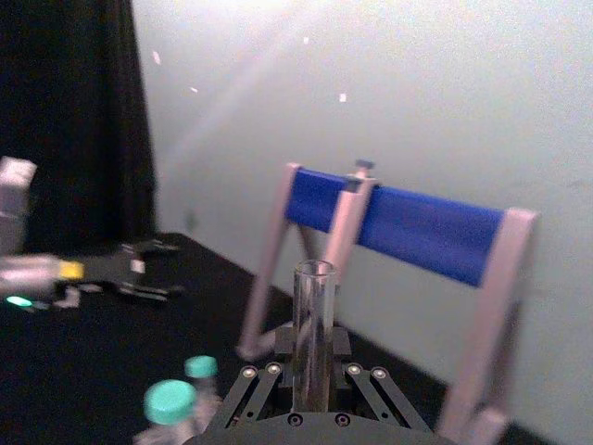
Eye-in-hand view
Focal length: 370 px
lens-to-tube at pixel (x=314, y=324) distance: 139 mm.
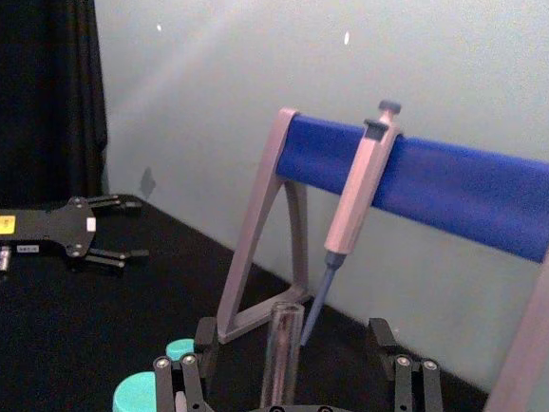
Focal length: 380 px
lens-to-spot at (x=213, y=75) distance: 647 mm.
